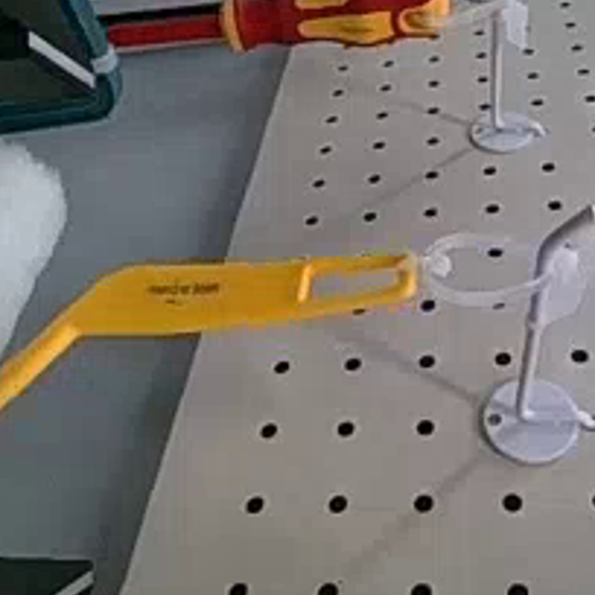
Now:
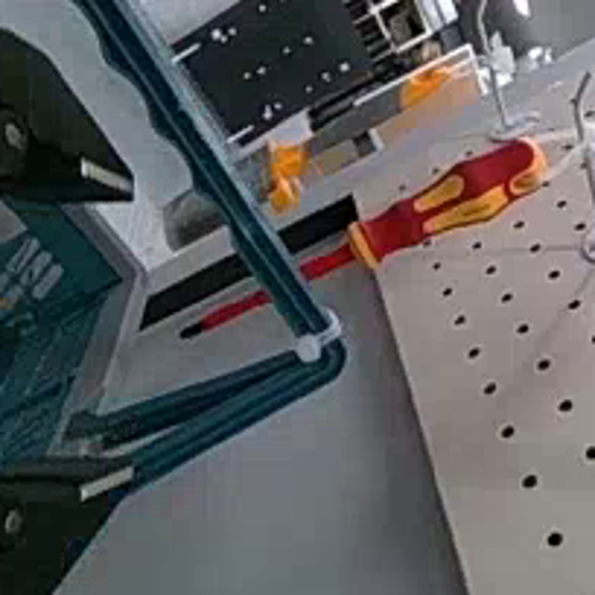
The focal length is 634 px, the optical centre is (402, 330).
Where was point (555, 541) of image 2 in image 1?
[281, 368]
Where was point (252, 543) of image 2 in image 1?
[46, 284]
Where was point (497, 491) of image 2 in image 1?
hidden
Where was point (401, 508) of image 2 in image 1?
hidden
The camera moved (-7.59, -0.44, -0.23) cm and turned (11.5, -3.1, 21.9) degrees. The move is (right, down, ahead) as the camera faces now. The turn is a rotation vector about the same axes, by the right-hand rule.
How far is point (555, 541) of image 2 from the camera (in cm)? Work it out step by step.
Match in image 1: (281, 368)
Lens distortion: small
Corrected for the turn = (281, 368) rotated by (-11.5, 3.1, -21.9) degrees = (360, 533)
Parallax in x = 360 - 555 = -195 px
Pixels from centre = 360 - 402 = -42 px
Depth = (focal length * move right - pixels from centre * move ahead) / parallax = (634 * (-7.59) - (-42) * (-0.23)) / (-195) = (-4812.06 - 9.66) / (-195) = -4821.72 / (-195) = 24.7 cm
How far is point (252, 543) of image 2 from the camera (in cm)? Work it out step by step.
Match in image 1: (46, 284)
Lens distortion: small
Corrected for the turn = (46, 284) rotated by (-11.5, 3.1, -21.9) degrees = (113, 538)
Parallax in x = 113 - 252 = -139 px
Pixels from centre = 113 - 402 = -289 px
Depth = (focal length * move right - pixels from centre * move ahead) / parallax = (634 * (-7.59) - (-289) * (-0.23)) / (-139) = (-4812.06 - 66.47) / (-139) = -4878.53 / (-139) = 35.1 cm
